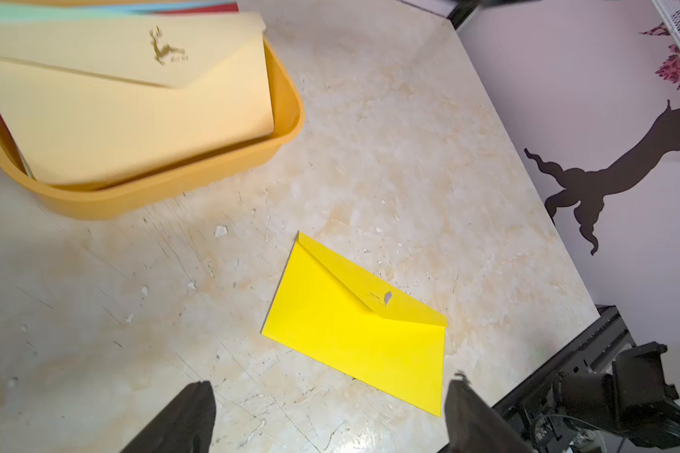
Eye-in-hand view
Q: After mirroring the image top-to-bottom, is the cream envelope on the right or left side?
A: left
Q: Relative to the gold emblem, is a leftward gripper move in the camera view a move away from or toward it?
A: toward
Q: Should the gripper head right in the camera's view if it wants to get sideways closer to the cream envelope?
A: no
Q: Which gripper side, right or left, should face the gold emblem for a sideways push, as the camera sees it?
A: left
